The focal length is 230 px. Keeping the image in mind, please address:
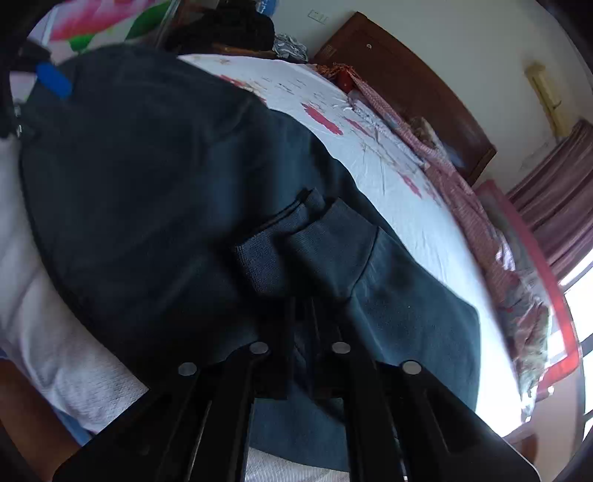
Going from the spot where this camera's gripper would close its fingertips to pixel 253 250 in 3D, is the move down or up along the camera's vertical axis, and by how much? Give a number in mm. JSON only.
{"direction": "up", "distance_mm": 36}

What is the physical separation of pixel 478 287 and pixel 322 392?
2.240ft

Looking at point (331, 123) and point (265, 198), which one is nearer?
point (265, 198)

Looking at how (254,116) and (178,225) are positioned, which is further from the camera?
(254,116)

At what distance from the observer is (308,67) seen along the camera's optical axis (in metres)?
1.075

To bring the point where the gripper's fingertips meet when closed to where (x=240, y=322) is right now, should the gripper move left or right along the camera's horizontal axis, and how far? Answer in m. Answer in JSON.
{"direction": "left", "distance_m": 0.027}

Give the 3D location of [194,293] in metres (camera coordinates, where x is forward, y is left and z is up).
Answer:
(0.094, 0.045, -0.020)

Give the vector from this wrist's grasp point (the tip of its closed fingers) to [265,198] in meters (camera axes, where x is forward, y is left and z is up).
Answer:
(0.009, 0.020, 0.067)

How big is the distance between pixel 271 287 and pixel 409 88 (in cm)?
200.0

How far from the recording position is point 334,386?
6.5cm

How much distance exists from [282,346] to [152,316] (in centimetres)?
5.6

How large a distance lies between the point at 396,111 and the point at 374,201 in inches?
67.57

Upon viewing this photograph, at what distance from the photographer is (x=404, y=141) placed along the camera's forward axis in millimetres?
1001

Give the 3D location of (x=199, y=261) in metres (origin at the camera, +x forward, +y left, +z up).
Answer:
(0.100, 0.045, -0.006)

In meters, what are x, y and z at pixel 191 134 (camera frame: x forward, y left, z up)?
(0.129, 0.071, 0.077)

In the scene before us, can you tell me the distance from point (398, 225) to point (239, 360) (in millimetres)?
307

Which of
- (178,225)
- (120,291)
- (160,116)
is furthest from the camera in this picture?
(160,116)

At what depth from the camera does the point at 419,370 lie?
0.061 m

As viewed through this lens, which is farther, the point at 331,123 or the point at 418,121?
the point at 418,121

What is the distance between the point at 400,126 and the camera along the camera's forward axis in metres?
1.038

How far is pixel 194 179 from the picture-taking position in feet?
0.379

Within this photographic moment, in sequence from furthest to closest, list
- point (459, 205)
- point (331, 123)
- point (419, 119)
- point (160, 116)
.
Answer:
point (419, 119), point (459, 205), point (331, 123), point (160, 116)

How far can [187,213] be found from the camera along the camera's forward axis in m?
0.105

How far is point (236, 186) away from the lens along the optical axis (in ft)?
0.437

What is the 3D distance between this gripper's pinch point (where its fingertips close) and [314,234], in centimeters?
4.8

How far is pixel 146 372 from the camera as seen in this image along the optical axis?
2.76 inches

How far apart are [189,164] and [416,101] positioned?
199.4 cm
